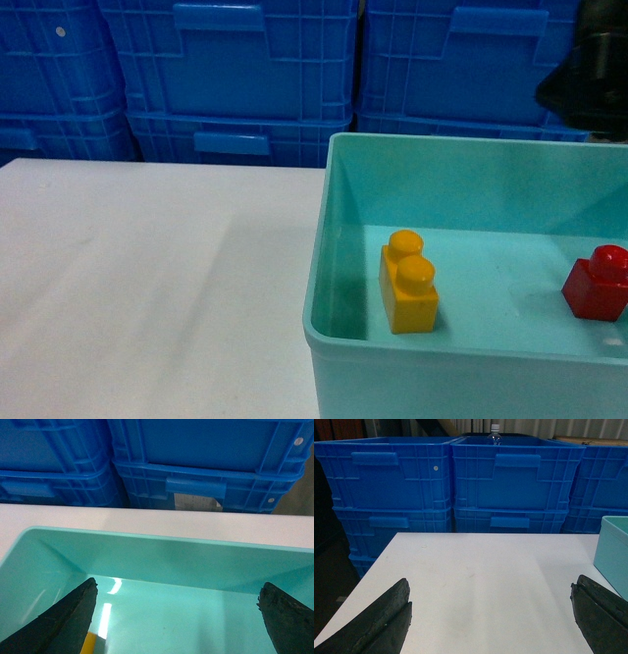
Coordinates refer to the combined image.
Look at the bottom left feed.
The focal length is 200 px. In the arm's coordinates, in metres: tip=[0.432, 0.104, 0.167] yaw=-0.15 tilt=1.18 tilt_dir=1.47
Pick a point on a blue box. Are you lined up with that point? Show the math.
Blue box: at (196, 448)
Spot straight below the gripper: (182, 644)
Offset right in the image ≈ 0.036 m
Offset up in the image ≈ 0.260 m
Image right, in the arm's axes = (cos(yaw), sin(yaw)) = (cos(-0.15), sin(-0.15)) = (0.989, -0.149)
Image up, in the arm's axes = (-sin(yaw), cos(yaw)) = (0.149, 0.989)
Move = offset right * image right + offset up * image up = 0.036 * (0.989, -0.149) + 0.260 * (0.149, 0.989) = (0.074, 0.252) m
Target = tip + move = (0.432, 0.104) + (0.074, 0.252) = (0.506, 0.356) m
Distance to move = sqrt(0.074^2 + 0.252^2) = 0.263 m
Lined up (within 0.02 m)? 0.263 >= 0.02, so no
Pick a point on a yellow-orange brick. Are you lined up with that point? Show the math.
Yellow-orange brick: at (89, 643)
Spot straight below the gripper: (182, 644)
Offset right in the image ≈ -0.104 m
Offset up in the image ≈ -0.004 m
Image right, in the arm's axes = (cos(yaw), sin(yaw)) = (cos(-0.15), sin(-0.15)) = (0.989, -0.149)
Image up, in the arm's axes = (-sin(yaw), cos(yaw)) = (0.149, 0.989)
Move = offset right * image right + offset up * image up = -0.104 * (0.989, -0.149) + (-0.004) * (0.149, 0.989) = (-0.103, 0.012) m
Target = tip + move = (0.432, 0.104) + (-0.103, 0.012) = (0.329, 0.116) m
Distance to move = sqrt((-0.103)^2 + 0.012^2) = 0.104 m
Lined up (within 0.02 m)? 0.104 >= 0.02, so no
